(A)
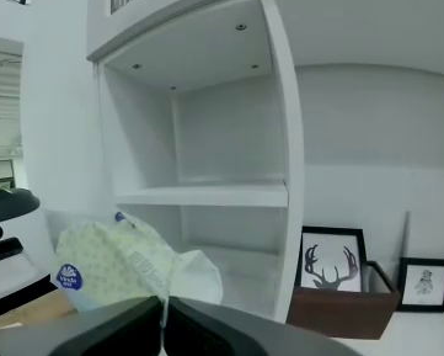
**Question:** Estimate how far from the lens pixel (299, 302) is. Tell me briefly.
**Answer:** About 27.1 centimeters from the camera.

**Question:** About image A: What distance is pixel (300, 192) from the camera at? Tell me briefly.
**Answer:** 19.9 centimeters from the camera.

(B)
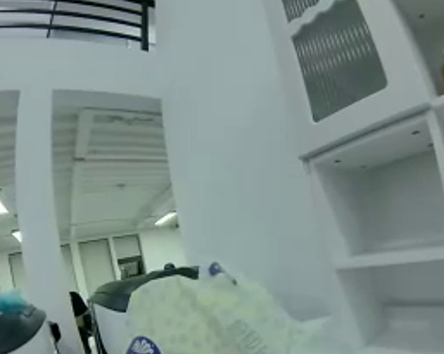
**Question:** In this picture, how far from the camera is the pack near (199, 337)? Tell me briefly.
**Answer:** Estimated at 11.8 centimeters.

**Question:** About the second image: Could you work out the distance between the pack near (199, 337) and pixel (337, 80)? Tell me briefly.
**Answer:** About 55.8 centimeters apart.

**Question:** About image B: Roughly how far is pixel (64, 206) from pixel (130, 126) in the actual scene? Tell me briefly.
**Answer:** ~250.5 centimeters

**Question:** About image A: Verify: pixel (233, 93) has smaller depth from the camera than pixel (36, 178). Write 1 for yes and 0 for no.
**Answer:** 1

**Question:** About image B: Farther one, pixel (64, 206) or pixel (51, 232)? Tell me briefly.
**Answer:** That would be pixel (64, 206).

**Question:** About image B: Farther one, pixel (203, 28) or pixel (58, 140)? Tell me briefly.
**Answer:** The farther one is pixel (58, 140).

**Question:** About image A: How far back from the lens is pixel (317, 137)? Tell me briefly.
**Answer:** The depth is 41.4 centimeters.

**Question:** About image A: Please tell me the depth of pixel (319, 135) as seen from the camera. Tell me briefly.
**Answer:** 41.2 centimeters or so.

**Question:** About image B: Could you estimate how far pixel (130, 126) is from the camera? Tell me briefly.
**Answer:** 282.9 centimeters, roughly.

